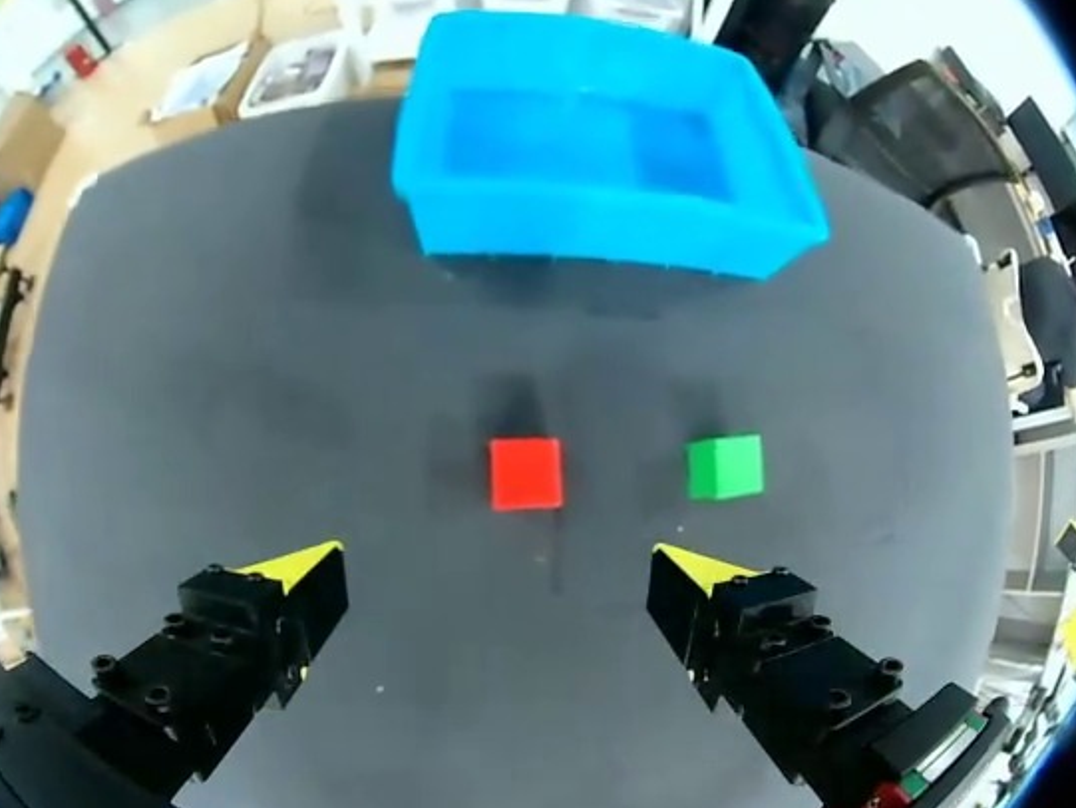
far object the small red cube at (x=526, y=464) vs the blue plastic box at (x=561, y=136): the blue plastic box
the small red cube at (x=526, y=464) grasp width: 0.030 m
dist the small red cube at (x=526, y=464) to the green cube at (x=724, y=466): 0.100 m
